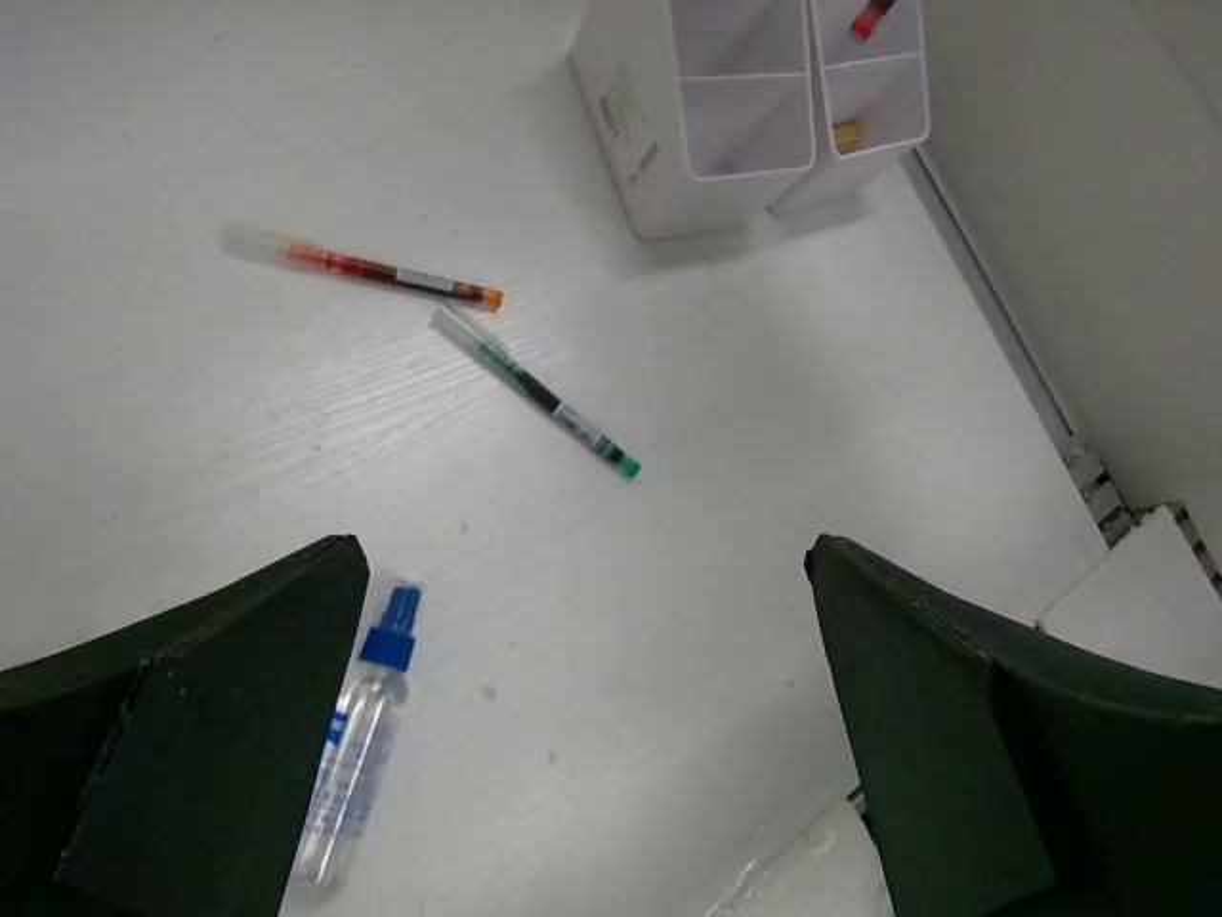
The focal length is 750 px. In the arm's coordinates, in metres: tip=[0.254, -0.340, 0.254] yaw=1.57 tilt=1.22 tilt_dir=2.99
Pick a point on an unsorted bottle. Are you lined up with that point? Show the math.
Unsorted bottle: pixel (363, 725)
Going straight down, the gripper lands at: (416, 640)
Error right in the picture ≈ -0.023 m
Error up in the picture ≈ -0.038 m
Picture right, in the arm's axes = (cos(yaw), sin(yaw)) = (cos(1.57), sin(1.57)) = (0.001, 1.000)
Picture up, in the arm's axes = (-sin(yaw), cos(yaw)) = (-1.000, 0.001)
Move = error right * picture right + error up * picture up = -0.023 * (0.001, 1.000) + (-0.038) * (-1.000, 0.001) = (0.038, -0.023) m
Target = tip + move = (0.254, -0.340) + (0.038, -0.023) = (0.292, -0.363) m
Distance to move = sqrt(0.038^2 + (-0.023)^2) = 0.044 m
Lined up (within 0.02 m)? 0.044 >= 0.02, so no
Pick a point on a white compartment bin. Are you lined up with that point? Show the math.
White compartment bin: pixel (694, 85)
Going straight down, the gripper lands at: (416, 640)
Error right in the picture ≈ 0.112 m
Error up in the picture ≈ 0.287 m
Picture right, in the arm's axes = (cos(yaw), sin(yaw)) = (cos(1.57), sin(1.57)) = (0.001, 1.000)
Picture up, in the arm's axes = (-sin(yaw), cos(yaw)) = (-1.000, 0.001)
Move = error right * picture right + error up * picture up = 0.112 * (0.001, 1.000) + 0.287 * (-1.000, 0.001) = (-0.287, 0.112) m
Target = tip + move = (0.254, -0.340) + (-0.287, 0.112) = (-0.033, -0.228) m
Distance to move = sqrt((-0.287)^2 + 0.112^2) = 0.308 m
Lined up (within 0.02 m)? 0.308 >= 0.02, so no
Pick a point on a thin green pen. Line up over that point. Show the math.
Thin green pen: pixel (468, 335)
Going straight down, the gripper lands at: (416, 640)
Error right in the picture ≈ 0.015 m
Error up in the picture ≈ 0.161 m
Picture right, in the arm's axes = (cos(yaw), sin(yaw)) = (cos(1.57), sin(1.57)) = (0.001, 1.000)
Picture up, in the arm's axes = (-sin(yaw), cos(yaw)) = (-1.000, 0.001)
Move = error right * picture right + error up * picture up = 0.015 * (0.001, 1.000) + 0.161 * (-1.000, 0.001) = (-0.161, 0.015) m
Target = tip + move = (0.254, -0.340) + (-0.161, 0.015) = (0.093, -0.325) m
Distance to move = sqrt((-0.161)^2 + 0.015^2) = 0.162 m
Lined up already (within 0.02 m)? 0.162 >= 0.02, so no
